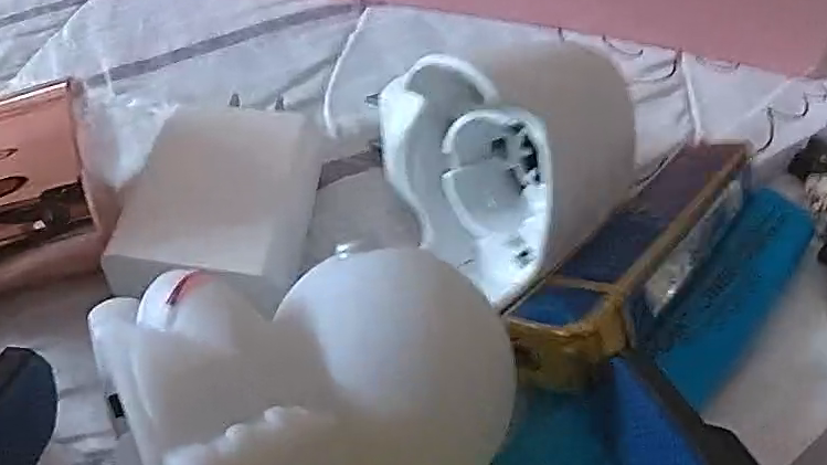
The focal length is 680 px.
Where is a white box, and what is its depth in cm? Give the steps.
Position in the image: (224, 208)
Edges: (120, 193), (313, 214)
Apparent size = sqrt((313 - 120)^2 + (214 - 193)^2) = 194 px
True size ≈ 4.3 cm
Distance = focal length * true size / apparent size = 680 * 4.3 / 194 = 15.1 cm
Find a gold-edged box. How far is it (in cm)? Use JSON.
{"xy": [622, 263], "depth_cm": 12.1}
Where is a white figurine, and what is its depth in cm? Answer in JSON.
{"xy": [335, 407], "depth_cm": 8.9}
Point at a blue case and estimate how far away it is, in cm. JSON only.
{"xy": [728, 310], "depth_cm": 12.1}
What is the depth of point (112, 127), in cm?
19.0
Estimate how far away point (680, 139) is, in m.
0.169
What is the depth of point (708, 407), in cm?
11.5
